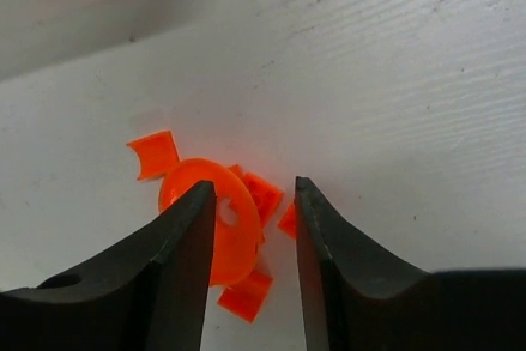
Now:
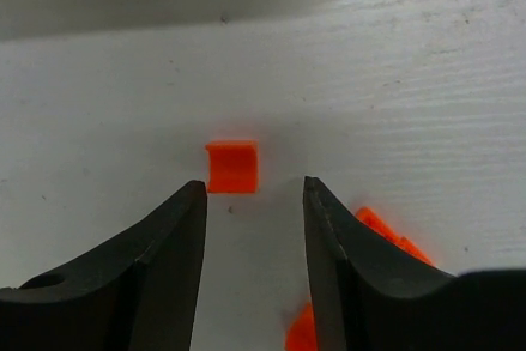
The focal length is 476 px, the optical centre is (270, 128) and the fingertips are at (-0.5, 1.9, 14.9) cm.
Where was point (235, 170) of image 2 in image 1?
[158, 157]
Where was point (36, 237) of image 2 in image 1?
[28, 237]
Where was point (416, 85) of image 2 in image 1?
[287, 62]
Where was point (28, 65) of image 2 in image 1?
[3, 101]
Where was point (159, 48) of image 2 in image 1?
[90, 71]
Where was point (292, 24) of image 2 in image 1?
[183, 31]
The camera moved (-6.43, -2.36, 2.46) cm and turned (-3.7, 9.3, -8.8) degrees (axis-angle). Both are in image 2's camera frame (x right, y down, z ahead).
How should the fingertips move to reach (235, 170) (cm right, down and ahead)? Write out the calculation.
Match in image 1: (158, 157)
Lens distortion: small
With the camera's turn undone = (158, 157) rotated by (3.7, -9.3, 8.8) degrees = (72, 102)
Parallax in x = 72 - 235 = -163 px
Pixels from centre = 72 - 270 = -198 px
Depth = (focal length × move right - pixels from centre × move ahead) / parallax = (476 × (-6.43) - (-198) × 2.46) / (-163) = (-3060.68 - (-487.08)) / (-163) = -2573.6 / (-163) = 15.8 cm
Right of the camera = (x - centre x) × depth / focal length = (235 - 270) × 15.8 / 476 = -1.2 cm
Down from the camera = (y - centre y) × depth / focal length = (170 - 128) × 15.8 / 476 = 1.4 cm
Offset = (right, down, depth) - fingertips = (-1.2, 1.4, 15.8) - (-0.5, 1.9, 14.9) = (-0.7, -0.5, 0.9) cm
Between the fingers? maybe
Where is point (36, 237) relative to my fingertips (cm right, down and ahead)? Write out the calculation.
Match in image 1: (28, 237)
Lens distortion: small
With the camera's turn undone = (28, 237) rotated by (3.7, -9.3, 8.8) degrees = (-89, 167)
Parallax in x = -89 - 36 = -125 px
Pixels from centre = -89 - 270 = -359 px
Depth = (focal length × move right - pixels from centre × move ahead) / parallax = (476 × (-6.43) - (-359) × 2.46) / (-125) = (-3060.68 - (-883.14)) / (-125) = -2177.54 / (-125) = 17.4 cm
Right of the camera ≈ -8.7 cm
Down from the camera ≈ 4.1 cm
Offset = (right, down, depth) - fingertips = (-8.7, 4.1, 17.4) - (-0.5, 1.9, 14.9) = (-8.2, 2.2, 2.5) cm
Between the fingers? no
